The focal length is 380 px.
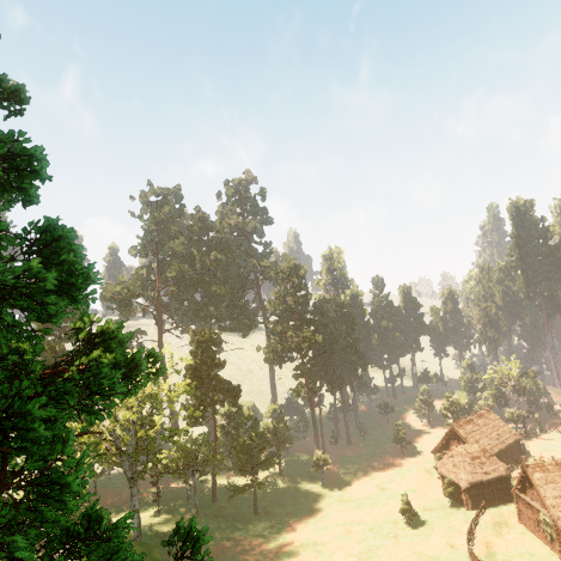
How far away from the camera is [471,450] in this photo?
4789 centimetres

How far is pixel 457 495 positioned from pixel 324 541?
18.6m

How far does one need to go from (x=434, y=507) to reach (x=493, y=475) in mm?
8478

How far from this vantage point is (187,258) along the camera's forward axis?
7628 centimetres

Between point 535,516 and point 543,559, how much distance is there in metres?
4.37

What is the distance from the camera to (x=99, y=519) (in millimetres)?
10073

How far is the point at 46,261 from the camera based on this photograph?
309 inches

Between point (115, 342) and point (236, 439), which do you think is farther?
point (236, 439)

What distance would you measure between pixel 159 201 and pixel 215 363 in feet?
127

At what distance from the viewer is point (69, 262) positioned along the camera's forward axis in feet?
26.3

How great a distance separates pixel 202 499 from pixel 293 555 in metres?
18.2

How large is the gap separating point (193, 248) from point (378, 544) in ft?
182

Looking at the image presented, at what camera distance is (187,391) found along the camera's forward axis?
157 ft

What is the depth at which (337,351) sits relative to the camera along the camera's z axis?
7752 cm

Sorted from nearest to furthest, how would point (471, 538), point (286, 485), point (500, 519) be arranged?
point (471, 538)
point (500, 519)
point (286, 485)

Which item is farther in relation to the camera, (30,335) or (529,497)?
(529,497)

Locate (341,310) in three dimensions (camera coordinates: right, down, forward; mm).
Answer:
(13045, 6436, 78638)

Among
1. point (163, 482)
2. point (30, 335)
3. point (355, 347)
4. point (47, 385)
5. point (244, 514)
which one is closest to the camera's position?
point (30, 335)

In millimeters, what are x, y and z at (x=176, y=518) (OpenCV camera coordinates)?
(-12994, 30502, 49504)

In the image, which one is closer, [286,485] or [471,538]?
[471,538]

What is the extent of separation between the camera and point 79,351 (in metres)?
12.5

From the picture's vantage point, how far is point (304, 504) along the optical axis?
53451mm

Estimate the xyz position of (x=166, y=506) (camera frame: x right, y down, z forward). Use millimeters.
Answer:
(-15527, 31669, 54260)
